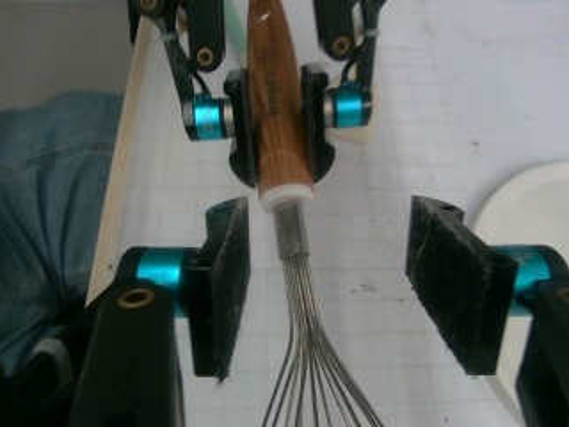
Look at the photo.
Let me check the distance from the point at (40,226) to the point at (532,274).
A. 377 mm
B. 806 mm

A.

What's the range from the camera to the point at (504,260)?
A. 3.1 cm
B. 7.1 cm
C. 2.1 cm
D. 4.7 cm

B.

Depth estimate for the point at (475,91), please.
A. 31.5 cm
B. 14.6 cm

A.

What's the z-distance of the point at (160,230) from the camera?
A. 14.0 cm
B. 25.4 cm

B.

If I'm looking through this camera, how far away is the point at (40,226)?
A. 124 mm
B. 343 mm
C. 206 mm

B.

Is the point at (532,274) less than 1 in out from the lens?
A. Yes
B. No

B.

